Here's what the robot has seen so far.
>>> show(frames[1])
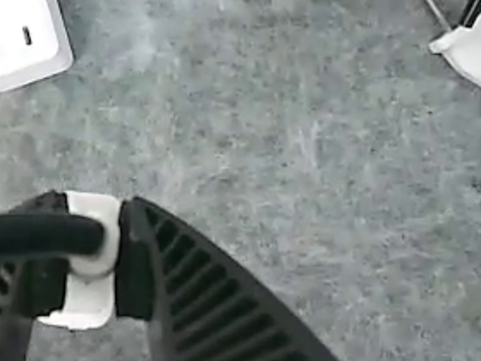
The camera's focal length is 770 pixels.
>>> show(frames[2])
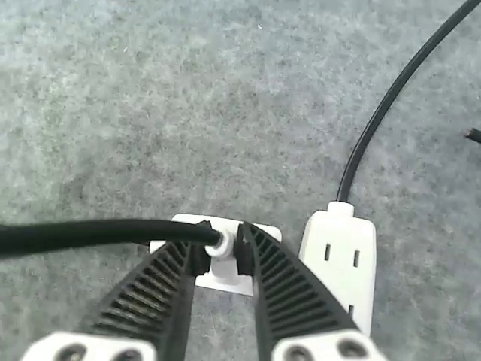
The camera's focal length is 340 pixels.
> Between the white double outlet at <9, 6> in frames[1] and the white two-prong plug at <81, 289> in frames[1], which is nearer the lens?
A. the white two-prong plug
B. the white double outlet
A
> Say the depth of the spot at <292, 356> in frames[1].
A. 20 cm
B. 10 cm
B
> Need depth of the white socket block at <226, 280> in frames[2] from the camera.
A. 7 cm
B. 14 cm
B
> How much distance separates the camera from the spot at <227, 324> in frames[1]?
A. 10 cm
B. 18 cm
A
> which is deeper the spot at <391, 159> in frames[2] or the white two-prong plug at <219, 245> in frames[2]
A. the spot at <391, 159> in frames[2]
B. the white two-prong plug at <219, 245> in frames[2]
A
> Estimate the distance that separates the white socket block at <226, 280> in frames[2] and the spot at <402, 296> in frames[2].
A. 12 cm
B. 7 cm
B
